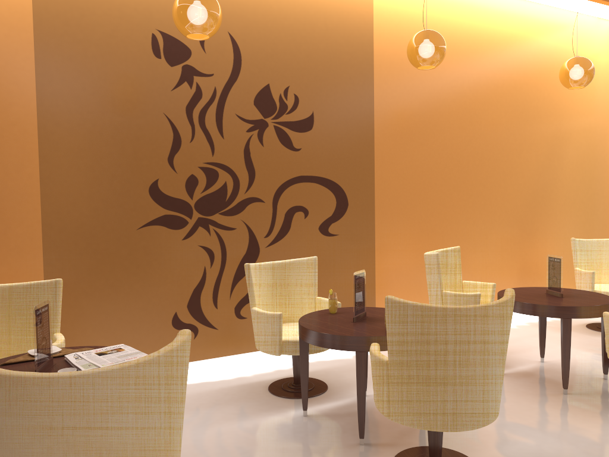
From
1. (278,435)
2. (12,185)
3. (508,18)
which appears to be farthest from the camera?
(508,18)

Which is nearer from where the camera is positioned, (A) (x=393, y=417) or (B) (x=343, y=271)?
(A) (x=393, y=417)

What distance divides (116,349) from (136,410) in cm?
121

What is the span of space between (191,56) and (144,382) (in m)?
3.43

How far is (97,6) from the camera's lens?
4142 millimetres

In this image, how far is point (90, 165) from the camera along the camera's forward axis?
164 inches

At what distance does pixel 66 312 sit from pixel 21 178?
1081 mm

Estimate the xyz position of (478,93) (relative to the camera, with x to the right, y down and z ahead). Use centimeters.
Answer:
(201, -156, 609)

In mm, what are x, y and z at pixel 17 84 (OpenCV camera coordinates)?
(-2126, -1068, 3907)

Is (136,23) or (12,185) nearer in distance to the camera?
(12,185)

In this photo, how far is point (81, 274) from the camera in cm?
417

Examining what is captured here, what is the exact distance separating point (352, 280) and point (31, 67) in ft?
11.1

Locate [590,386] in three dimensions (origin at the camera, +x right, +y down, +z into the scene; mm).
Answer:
(2255, 1243, 4153)

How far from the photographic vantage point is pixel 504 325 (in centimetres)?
263

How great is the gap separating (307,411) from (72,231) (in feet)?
7.42

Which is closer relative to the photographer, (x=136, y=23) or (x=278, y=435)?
(x=278, y=435)

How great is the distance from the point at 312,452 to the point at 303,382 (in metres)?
0.57

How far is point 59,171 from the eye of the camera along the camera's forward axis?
4.06 m

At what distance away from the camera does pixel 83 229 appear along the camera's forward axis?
4.16 m

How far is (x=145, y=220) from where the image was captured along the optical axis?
14.4 ft

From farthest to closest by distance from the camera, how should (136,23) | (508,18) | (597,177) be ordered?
1. (597,177)
2. (508,18)
3. (136,23)

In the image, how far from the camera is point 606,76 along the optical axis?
283 inches

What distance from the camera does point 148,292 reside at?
442 cm
